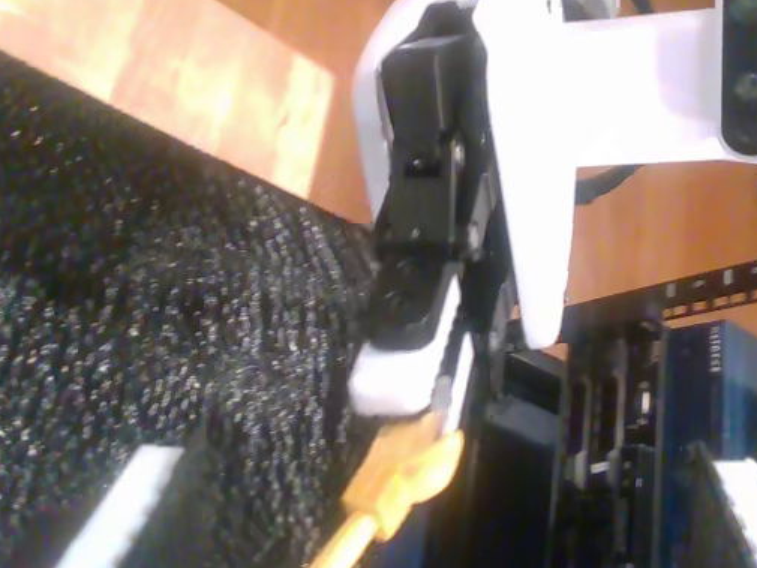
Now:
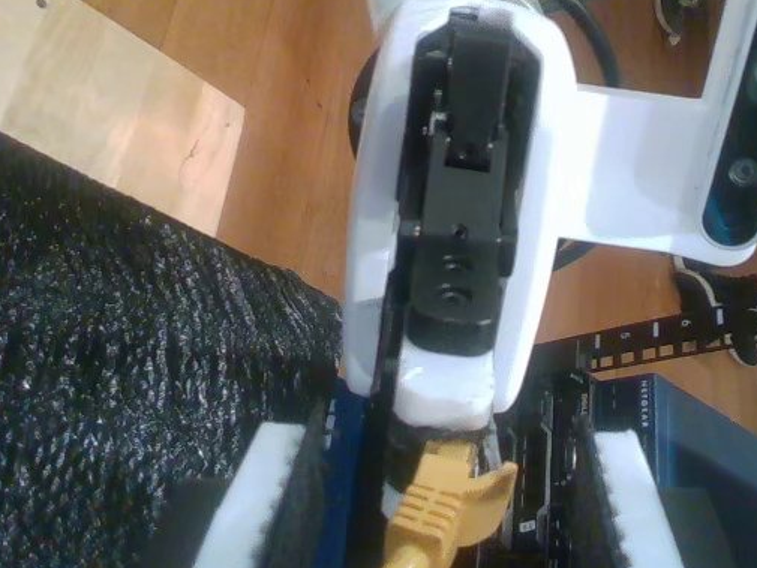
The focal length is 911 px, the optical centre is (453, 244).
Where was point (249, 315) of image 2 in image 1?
[335, 269]
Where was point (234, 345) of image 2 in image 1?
[321, 297]
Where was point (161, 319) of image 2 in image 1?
[254, 273]
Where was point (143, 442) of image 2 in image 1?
[239, 385]
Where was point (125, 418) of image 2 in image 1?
[223, 363]
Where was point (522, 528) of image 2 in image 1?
[593, 469]
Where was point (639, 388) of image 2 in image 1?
[710, 335]
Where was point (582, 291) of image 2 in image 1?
[688, 253]
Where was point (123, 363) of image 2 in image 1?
[220, 313]
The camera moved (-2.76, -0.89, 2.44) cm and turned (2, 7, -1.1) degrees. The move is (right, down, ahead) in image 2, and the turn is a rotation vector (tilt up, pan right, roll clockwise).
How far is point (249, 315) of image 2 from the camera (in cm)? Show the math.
In image 1: (335, 269)
Lens distortion: small
With the camera's turn undone = (335, 269) rotated by (-2, -7, 1.1) degrees = (218, 298)
Disparity in x = 218 - 249 = -31 px
Pixels from centre = 218 - 453 = -235 px
Depth = (focal length × move right - pixels from centre × move ahead) / disparity = (911 × (-2.76) - (-235) × 2.44) / (-31) = (-2514.36 - (-573.4)) / (-31) = -1940.96 / (-31) = 62.6 cm
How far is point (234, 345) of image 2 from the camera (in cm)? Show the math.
In image 1: (321, 297)
Lens distortion: small
With the camera's turn undone = (321, 297) rotated by (-2, -7, 1.1) degrees = (203, 327)
Disparity in x = 203 - 234 = -31 px
Pixels from centre = 203 - 453 = -250 px
Depth = (focal length × move right - pixels from centre × move ahead) / disparity = (911 × (-2.76) - (-250) × 2.44) / (-31) = (-2514.36 - (-610)) / (-31) = -1904.36 / (-31) = 61.4 cm
